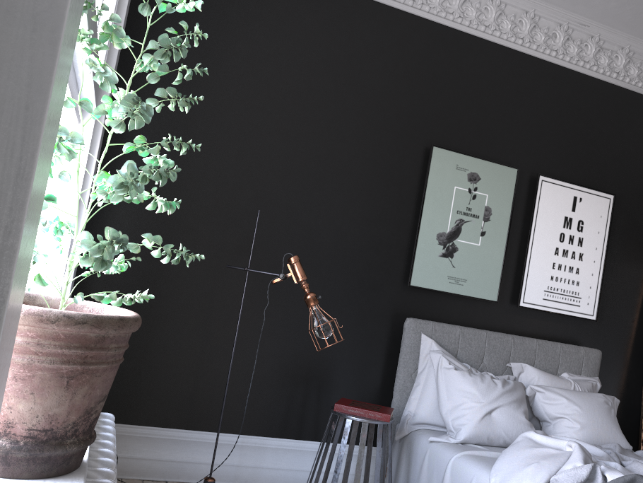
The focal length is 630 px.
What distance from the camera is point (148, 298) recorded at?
148cm

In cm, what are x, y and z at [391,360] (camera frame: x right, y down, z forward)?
(52, 87, 459)

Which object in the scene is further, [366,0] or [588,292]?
[588,292]

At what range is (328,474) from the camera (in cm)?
438

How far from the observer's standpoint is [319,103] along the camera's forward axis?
445 centimetres

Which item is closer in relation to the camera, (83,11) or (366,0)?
(83,11)

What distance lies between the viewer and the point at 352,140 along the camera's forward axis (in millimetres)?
4523

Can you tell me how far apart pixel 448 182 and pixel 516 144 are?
2.37 feet

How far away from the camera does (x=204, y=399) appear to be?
4153 millimetres

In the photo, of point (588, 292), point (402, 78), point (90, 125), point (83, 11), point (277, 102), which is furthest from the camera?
point (588, 292)

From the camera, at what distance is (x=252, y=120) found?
4.29m

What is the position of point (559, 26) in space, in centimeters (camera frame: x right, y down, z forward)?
(192, -173, 505)

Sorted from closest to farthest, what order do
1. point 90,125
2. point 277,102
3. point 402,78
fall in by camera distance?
point 90,125 → point 277,102 → point 402,78

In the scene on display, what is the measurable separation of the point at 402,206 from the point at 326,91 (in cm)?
100

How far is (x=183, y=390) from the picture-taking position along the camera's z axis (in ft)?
13.5

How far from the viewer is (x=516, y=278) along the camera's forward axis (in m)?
4.94

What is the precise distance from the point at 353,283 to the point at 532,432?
1585 mm

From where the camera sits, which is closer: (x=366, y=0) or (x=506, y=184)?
(x=366, y=0)

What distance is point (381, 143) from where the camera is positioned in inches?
181

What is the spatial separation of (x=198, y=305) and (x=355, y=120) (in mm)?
1716

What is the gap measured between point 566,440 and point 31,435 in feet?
9.84

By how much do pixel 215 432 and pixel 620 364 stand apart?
11.3 feet

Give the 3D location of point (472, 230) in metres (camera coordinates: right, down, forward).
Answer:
(1.15, -0.08, 4.76)
